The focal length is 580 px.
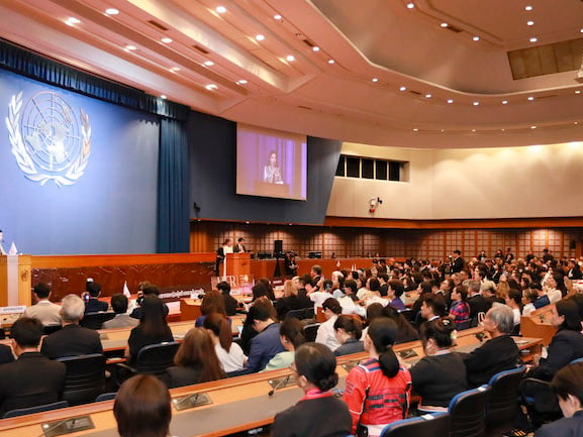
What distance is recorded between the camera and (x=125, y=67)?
13763mm

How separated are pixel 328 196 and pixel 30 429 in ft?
64.5

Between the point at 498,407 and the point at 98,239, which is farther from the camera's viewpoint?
the point at 98,239

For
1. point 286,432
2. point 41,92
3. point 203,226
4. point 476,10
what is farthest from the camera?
point 203,226

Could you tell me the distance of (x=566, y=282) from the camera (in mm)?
12819

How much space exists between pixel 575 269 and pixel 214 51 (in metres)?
10.4

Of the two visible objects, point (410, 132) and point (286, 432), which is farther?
point (410, 132)

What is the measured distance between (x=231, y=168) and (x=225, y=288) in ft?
38.6

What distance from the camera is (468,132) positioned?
74.6ft

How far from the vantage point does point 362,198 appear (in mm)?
23800

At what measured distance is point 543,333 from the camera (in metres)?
7.62

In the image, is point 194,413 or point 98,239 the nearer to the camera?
point 194,413

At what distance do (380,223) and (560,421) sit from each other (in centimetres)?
2258

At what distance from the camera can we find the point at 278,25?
12208mm

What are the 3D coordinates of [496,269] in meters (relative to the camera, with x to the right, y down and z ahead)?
(5.08, 1.29, 14.28)

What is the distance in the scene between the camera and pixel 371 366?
3317 mm

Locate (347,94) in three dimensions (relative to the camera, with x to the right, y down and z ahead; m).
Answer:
(1.61, -3.59, 17.04)

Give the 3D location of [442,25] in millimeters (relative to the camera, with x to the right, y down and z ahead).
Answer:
(4054, -5175, 15939)

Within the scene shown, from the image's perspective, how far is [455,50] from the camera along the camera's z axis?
1745 cm

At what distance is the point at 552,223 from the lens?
2314cm

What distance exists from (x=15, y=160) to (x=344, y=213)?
45.7 feet

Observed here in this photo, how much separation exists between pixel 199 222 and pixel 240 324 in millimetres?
12713

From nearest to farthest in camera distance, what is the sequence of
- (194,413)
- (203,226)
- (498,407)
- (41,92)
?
(194,413) → (498,407) → (41,92) → (203,226)
